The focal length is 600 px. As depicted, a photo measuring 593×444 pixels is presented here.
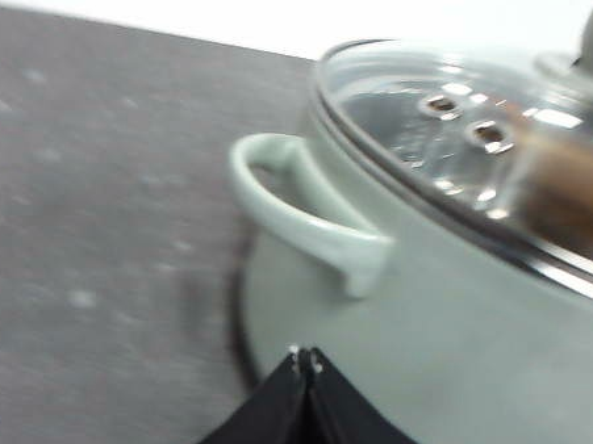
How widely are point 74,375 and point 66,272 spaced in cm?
7.2

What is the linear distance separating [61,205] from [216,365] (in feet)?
0.500

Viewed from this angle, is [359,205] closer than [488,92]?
Yes

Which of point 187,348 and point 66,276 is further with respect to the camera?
point 66,276

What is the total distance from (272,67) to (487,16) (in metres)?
0.319

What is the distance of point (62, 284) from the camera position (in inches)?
12.09

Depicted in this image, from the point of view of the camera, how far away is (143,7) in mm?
707

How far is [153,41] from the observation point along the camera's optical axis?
2.212 feet

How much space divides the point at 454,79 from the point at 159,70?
360mm

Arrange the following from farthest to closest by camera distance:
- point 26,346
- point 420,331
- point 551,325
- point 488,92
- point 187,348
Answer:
1. point 488,92
2. point 187,348
3. point 26,346
4. point 420,331
5. point 551,325

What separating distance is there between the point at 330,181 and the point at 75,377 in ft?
0.476

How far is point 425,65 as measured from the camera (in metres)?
0.321

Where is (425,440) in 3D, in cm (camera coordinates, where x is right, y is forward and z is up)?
(4.4, 20.2, -7.5)

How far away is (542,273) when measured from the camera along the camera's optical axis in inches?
6.56

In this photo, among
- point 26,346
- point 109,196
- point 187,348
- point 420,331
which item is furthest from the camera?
point 109,196

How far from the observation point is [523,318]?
0.172 meters

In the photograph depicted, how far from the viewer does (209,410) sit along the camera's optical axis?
263 millimetres

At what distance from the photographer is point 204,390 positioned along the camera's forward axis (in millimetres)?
271

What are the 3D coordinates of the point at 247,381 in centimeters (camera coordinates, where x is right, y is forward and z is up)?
(-2.3, 28.3, -7.6)

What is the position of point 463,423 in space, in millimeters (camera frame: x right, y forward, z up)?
(54, 191, -66)

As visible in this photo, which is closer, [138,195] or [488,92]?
[488,92]

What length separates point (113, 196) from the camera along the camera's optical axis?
1.274 ft
